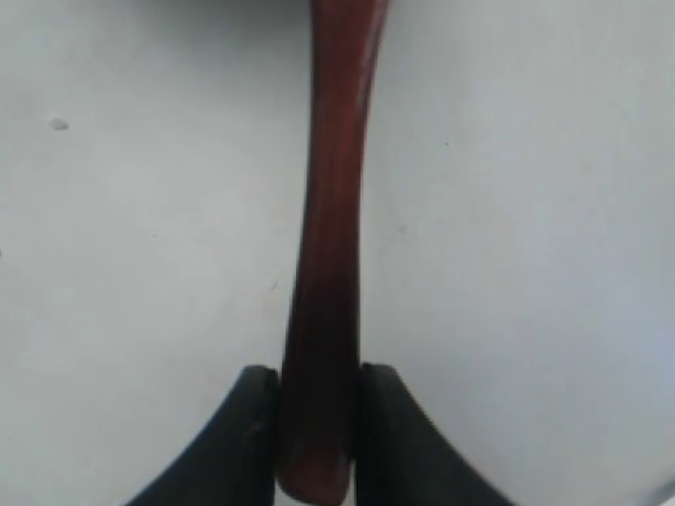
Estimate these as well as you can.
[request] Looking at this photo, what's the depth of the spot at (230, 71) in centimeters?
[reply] 18.9 centimeters
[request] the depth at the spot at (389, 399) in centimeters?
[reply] 10.2 centimeters
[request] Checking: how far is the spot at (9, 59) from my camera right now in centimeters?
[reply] 17.1 centimeters
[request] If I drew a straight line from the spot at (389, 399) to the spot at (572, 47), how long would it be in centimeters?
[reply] 16.0 centimeters
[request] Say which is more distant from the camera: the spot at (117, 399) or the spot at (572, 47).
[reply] the spot at (117, 399)
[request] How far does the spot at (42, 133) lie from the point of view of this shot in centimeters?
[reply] 18.5 centimeters
